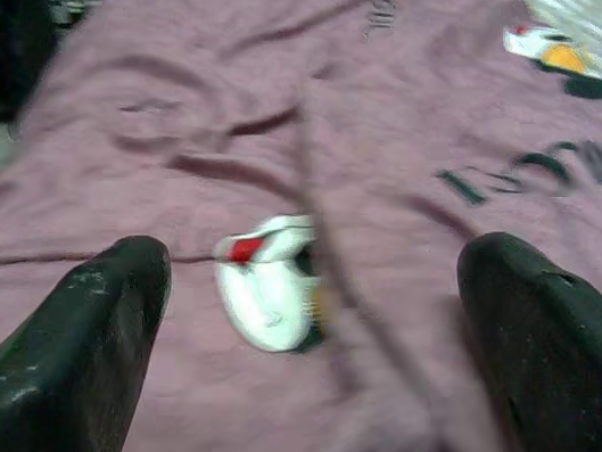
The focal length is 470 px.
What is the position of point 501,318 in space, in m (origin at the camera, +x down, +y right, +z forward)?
(0.017, 0.037, 0.085)

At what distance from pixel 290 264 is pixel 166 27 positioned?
28.9 cm

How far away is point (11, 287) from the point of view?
0.608 ft

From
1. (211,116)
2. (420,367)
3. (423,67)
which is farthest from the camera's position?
(423,67)

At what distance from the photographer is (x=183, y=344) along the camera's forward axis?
0.17 metres

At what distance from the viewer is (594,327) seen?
0.06 m

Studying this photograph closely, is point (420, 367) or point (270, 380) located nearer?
point (420, 367)

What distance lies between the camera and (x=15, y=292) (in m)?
0.18

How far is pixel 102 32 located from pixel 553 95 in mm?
354

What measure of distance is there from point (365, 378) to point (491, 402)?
0.084ft

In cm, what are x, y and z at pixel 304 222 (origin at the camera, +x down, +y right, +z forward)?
(-0.2, 0.1, 22.1)

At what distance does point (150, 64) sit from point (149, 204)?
148 millimetres

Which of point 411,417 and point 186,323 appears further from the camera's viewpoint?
point 186,323

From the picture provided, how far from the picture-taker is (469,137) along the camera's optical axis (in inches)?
8.28

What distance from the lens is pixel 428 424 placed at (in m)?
0.09

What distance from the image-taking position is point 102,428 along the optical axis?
67 millimetres

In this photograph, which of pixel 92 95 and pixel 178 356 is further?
pixel 92 95

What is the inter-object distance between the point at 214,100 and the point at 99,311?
0.25 m

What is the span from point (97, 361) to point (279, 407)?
0.10m

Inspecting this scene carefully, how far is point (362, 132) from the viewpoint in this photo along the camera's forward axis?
0.22 metres

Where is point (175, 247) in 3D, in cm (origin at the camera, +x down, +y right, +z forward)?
(1.0, -5.6, 20.6)

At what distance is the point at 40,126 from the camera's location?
0.29 m

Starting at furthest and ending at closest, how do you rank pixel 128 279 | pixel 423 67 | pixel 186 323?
pixel 423 67 → pixel 186 323 → pixel 128 279
